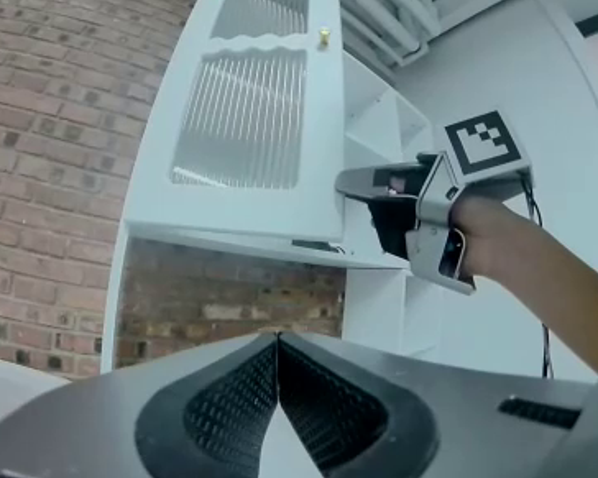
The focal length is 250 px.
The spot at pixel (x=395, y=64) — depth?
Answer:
It's 151.1 cm away.
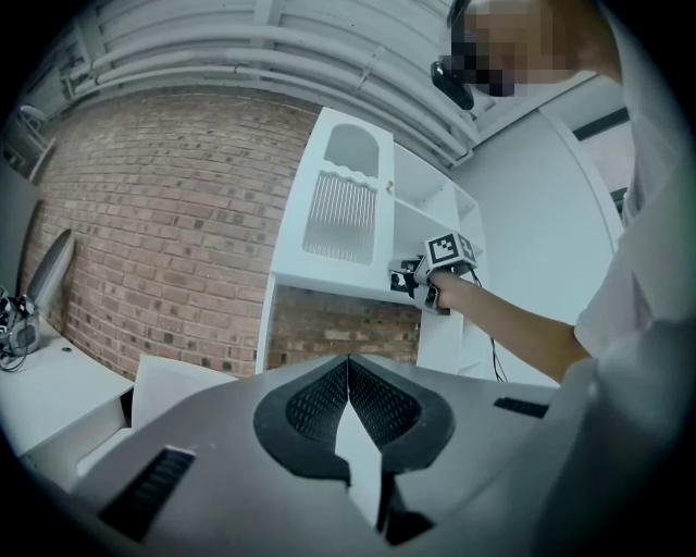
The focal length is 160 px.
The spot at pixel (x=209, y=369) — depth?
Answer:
It's 46.6 cm away.
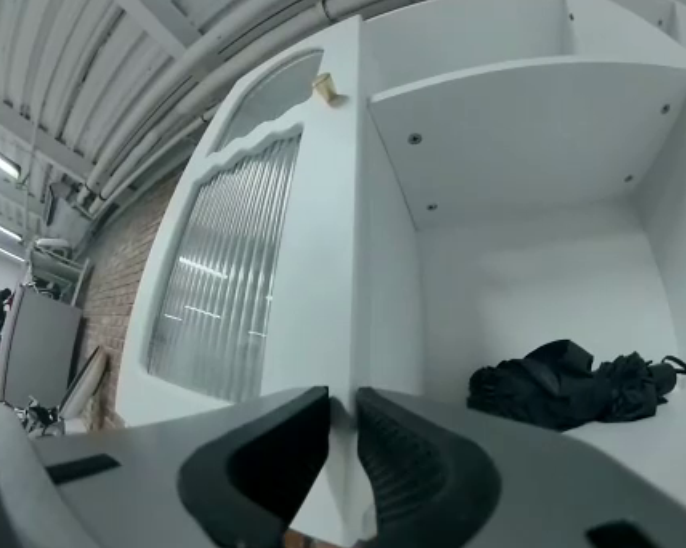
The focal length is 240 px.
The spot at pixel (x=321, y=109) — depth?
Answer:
It's 19.1 cm away.
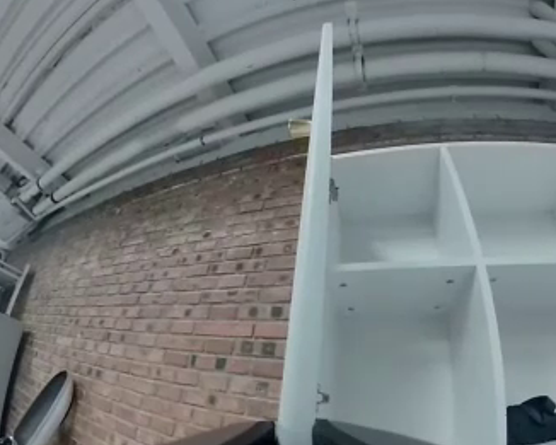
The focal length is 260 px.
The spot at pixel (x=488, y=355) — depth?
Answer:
It's 26.7 cm away.
